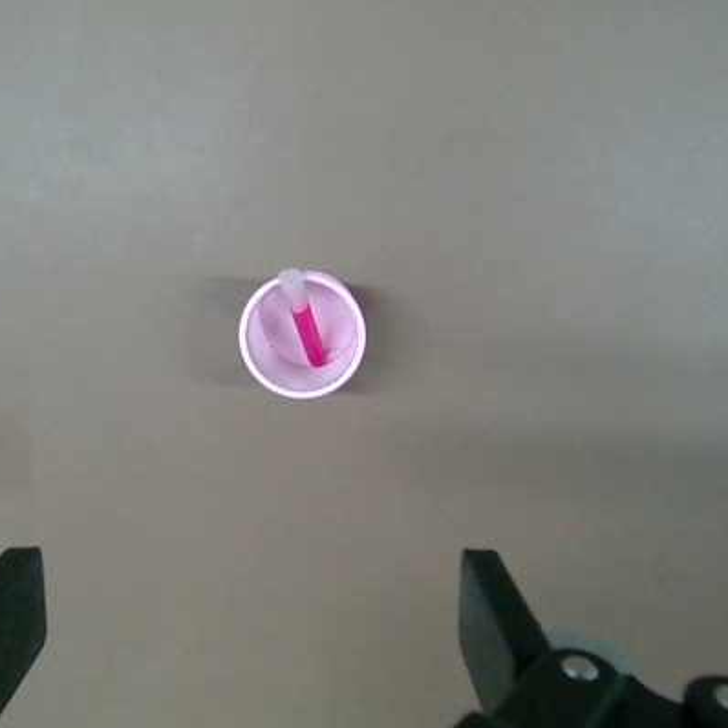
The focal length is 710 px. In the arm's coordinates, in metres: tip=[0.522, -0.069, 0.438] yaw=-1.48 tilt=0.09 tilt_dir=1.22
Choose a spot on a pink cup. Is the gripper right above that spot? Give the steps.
Pink cup: pixel (269, 344)
Going straight down, the gripper lands at: (323, 389)
Gap right in the picture ≈ -0.047 m
Gap up in the picture ≈ 0.026 m
Picture right, in the arm's axes = (cos(yaw), sin(yaw)) = (cos(-1.48), sin(-1.48)) = (0.091, -0.996)
Picture up, in the arm's axes = (-sin(yaw), cos(yaw)) = (0.996, 0.091)
Move = gap right × picture right + gap up × picture up = -0.047 × (0.091, -0.996) + 0.026 × (0.996, 0.091) = (0.022, 0.049) m
Target = tip + move = (0.522, -0.069) + (0.022, 0.049) = (0.544, -0.020) m
Distance to move = √(0.022² + 0.049²) = 0.054 m
Lined up (within 0.02 m)? 0.054 ≥ 0.02, so no
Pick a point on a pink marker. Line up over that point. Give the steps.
Pink marker: pixel (295, 291)
Going straight down, the gripper lands at: (323, 389)
Gap right in the picture ≈ -0.017 m
Gap up in the picture ≈ 0.069 m
Picture right, in the arm's axes = (cos(yaw), sin(yaw)) = (cos(-1.48), sin(-1.48)) = (0.091, -0.996)
Picture up, in the arm's axes = (-sin(yaw), cos(yaw)) = (0.996, 0.091)
Move = gap right × picture right + gap up × picture up = -0.017 × (0.091, -0.996) + 0.069 × (0.996, 0.091) = (0.067, 0.023) m
Target = tip + move = (0.522, -0.069) + (0.067, 0.023) = (0.589, -0.046) m
Distance to move = √(0.067² + 0.023²) = 0.071 m
Lined up before the move (within 0.02 m)? 0.071 ≥ 0.02, so no
